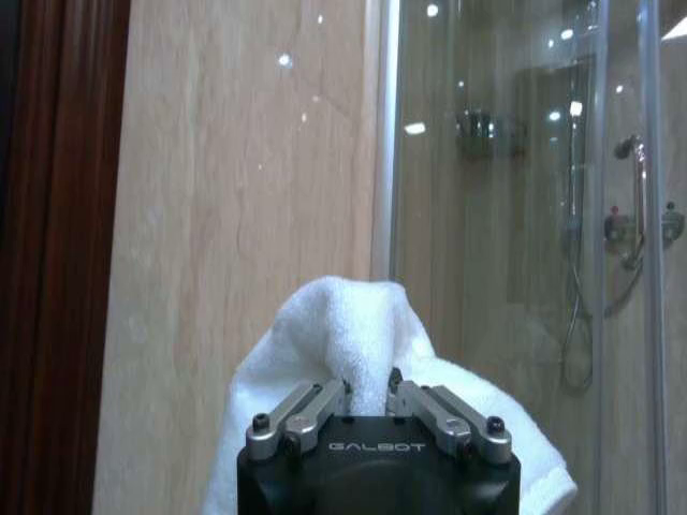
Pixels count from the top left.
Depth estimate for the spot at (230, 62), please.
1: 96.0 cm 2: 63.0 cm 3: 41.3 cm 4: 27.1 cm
3
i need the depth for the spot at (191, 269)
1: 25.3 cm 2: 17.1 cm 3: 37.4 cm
3
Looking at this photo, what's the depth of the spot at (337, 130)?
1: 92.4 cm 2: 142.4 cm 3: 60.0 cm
3
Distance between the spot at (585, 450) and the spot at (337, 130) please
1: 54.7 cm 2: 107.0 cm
1
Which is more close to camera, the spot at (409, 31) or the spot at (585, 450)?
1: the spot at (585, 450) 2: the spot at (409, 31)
1
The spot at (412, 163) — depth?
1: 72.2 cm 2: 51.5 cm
1
